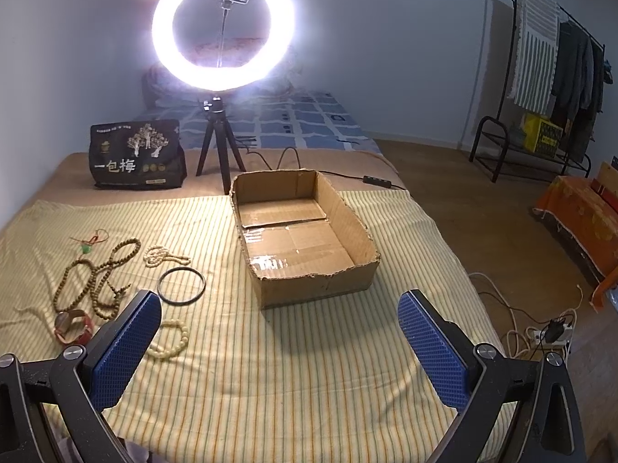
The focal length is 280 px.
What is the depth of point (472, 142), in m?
1.89
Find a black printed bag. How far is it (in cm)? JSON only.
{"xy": [136, 154], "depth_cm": 56.5}
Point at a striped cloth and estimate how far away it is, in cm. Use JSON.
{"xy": [314, 400], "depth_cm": 25.1}
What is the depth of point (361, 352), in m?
0.30
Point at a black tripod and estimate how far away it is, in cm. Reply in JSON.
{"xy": [217, 123], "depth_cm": 55.6}
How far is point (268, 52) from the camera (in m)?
0.49
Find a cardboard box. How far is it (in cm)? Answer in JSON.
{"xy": [307, 247], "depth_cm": 44.9}
